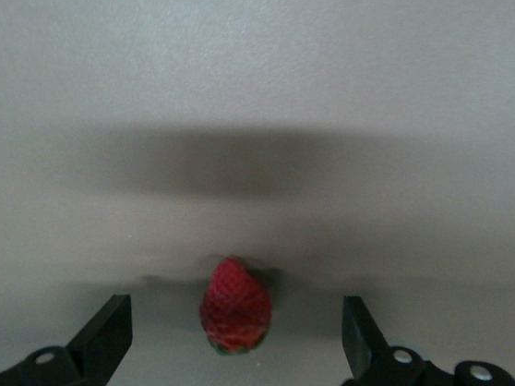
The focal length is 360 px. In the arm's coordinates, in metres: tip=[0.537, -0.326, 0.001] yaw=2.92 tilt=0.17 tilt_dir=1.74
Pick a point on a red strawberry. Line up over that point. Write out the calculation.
Red strawberry: at (235, 309)
Going straight down, the gripper lands at: (237, 303)
Offset right in the image ≈ -0.001 m
Offset up in the image ≈ 0.008 m
Image right, in the arm's axes = (cos(yaw), sin(yaw)) = (cos(2.92), sin(2.92)) = (-0.976, 0.220)
Image up, in the arm's axes = (-sin(yaw), cos(yaw)) = (-0.220, -0.976)
Move = offset right × image right + offset up × image up = -0.001 × (-0.976, 0.220) + 0.008 × (-0.220, -0.976) = (-0.001, -0.008) m
Target = tip + move = (0.537, -0.326) + (-0.001, -0.008) = (0.536, -0.334) m
Distance to move = √((-0.001)² + (-0.008)²) = 0.008 m
Lined up before moving (within 0.02 m)? 0.008 < 0.02, so yes
